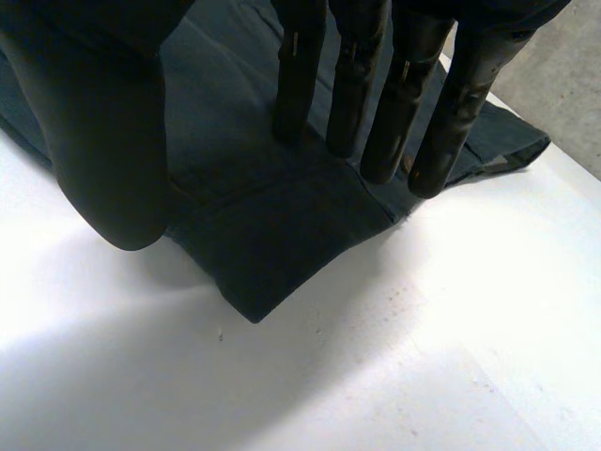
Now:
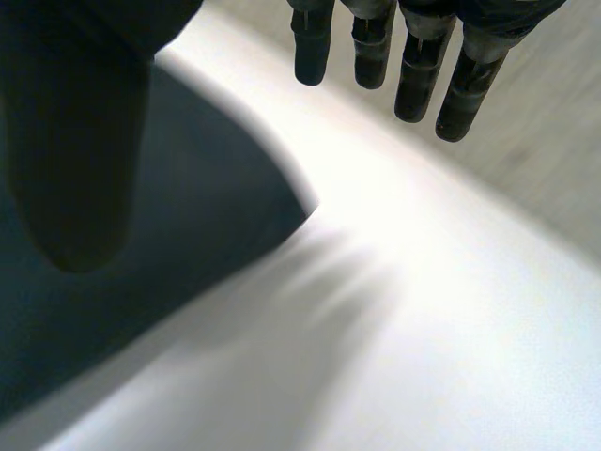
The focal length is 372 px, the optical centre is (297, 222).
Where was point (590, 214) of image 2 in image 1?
out of view
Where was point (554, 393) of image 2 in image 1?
out of view
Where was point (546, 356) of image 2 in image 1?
out of view
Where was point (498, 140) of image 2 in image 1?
out of view
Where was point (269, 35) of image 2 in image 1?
out of view
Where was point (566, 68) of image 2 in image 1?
out of view
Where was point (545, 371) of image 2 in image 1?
out of view
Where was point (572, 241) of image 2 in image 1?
out of view
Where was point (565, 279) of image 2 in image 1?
out of view
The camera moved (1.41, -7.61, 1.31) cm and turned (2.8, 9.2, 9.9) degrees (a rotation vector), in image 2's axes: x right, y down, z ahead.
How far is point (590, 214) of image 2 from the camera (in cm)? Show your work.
Same point in image 1: out of view, so can't triangulate
Depth ≈ 53.4 cm
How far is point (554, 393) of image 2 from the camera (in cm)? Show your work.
Same point in image 1: out of view, so can't triangulate
Depth ≈ 34.1 cm
